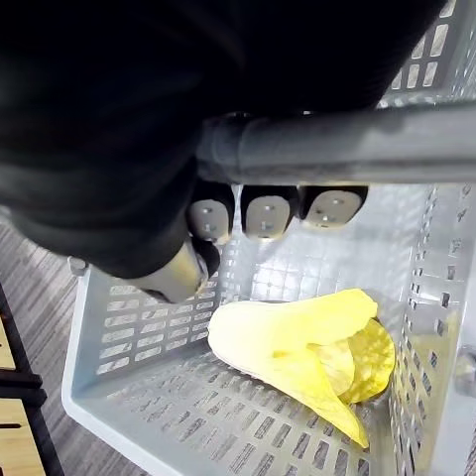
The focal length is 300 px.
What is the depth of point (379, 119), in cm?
5.3
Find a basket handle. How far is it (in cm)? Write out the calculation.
Location: (376, 138)
Opposite edges: (366, 112), (367, 183)
Size in pixels = √((367 - 366)² + (183 - 112)²) = 71 px
True size ≈ 1.3 cm
Distance from the camera = focal length · true size / size in pixels = 300 · 1.3 / 71 = 5.5 cm
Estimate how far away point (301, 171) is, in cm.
6.1
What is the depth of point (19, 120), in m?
0.043
